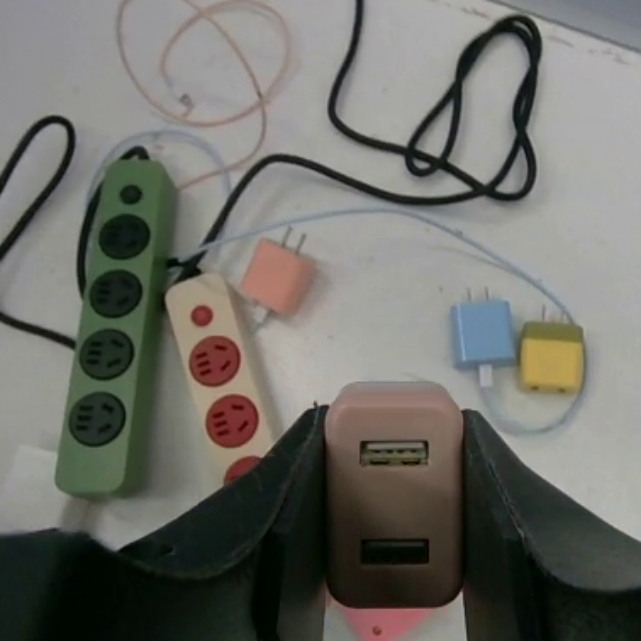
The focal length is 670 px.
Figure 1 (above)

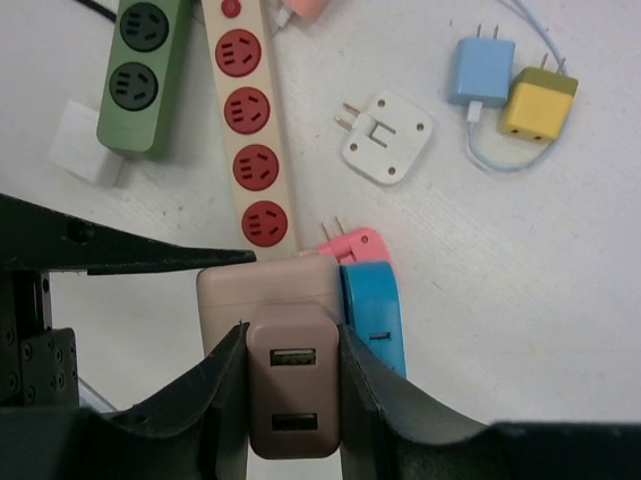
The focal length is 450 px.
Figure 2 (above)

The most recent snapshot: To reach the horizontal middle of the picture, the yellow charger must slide left.
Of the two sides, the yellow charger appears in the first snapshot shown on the right.
